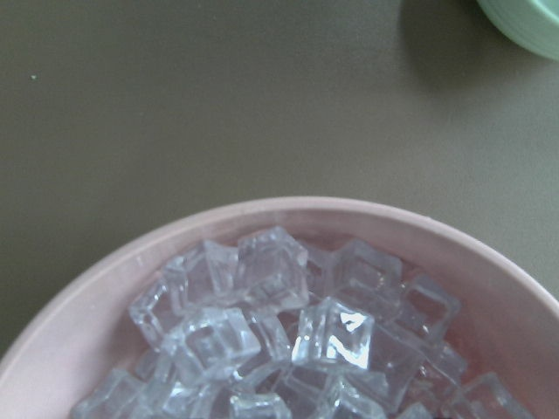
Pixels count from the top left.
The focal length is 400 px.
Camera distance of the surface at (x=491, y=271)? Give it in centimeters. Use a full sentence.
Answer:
Looking through the camera, the surface at (x=491, y=271) is about 12.0 cm away.
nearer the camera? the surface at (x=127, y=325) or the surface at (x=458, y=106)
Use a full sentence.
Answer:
Of the surface at (x=127, y=325) and the surface at (x=458, y=106), the camera is closer to the surface at (x=127, y=325).
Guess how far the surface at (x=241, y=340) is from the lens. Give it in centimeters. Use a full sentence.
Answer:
Measured from the camera, the surface at (x=241, y=340) is 14.9 cm away.
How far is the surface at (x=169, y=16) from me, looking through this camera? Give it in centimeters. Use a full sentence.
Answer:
Seen from the camera, the surface at (x=169, y=16) lies at a depth of 20.9 cm.
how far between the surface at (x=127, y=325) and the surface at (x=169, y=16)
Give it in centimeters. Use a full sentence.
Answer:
A string stretched from the surface at (x=127, y=325) to the surface at (x=169, y=16) would measure 15.5 cm.
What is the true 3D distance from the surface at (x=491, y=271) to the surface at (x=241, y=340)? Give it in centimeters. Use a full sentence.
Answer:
The direct distance between the surface at (x=491, y=271) and the surface at (x=241, y=340) works out to 8.8 cm.
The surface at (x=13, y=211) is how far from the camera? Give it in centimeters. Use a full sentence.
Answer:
The camera sees the surface at (x=13, y=211) at a depth of 20.3 cm.
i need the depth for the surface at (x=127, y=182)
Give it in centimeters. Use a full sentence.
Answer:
The z-distance from the camera to the surface at (x=127, y=182) is 20.6 cm.
